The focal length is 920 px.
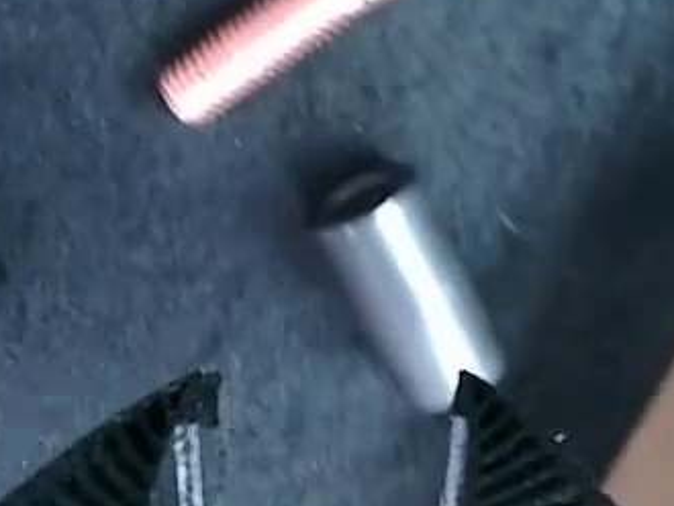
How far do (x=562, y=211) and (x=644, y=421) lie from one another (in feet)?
0.142

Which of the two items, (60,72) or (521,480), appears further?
(60,72)

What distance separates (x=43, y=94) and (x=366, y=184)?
0.051 metres

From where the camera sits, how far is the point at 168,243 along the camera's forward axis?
0.483ft

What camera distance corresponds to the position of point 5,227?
142 millimetres

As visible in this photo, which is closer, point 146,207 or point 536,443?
point 536,443

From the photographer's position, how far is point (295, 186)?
0.146 metres

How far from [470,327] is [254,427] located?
0.042 meters

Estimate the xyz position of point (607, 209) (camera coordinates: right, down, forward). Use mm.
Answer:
(44, -7, 156)

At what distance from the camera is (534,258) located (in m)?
0.157

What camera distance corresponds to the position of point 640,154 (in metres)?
0.152

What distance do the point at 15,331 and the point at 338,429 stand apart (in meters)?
0.059

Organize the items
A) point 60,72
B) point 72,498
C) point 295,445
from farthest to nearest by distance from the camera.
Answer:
1. point 295,445
2. point 60,72
3. point 72,498

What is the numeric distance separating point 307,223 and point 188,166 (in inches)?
0.84

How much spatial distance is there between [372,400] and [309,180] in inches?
1.72

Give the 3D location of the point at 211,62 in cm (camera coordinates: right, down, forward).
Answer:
(-1.8, -2.7, 13.0)

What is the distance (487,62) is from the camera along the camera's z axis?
0.468ft

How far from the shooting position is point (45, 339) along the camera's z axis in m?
0.151

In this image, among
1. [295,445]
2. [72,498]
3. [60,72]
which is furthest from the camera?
[295,445]

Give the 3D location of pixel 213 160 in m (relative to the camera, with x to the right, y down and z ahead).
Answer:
(-0.019, -0.014, 0.142)

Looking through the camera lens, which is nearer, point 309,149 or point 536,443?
point 536,443

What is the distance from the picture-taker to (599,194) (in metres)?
0.155

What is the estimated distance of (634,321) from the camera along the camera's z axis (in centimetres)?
16.5
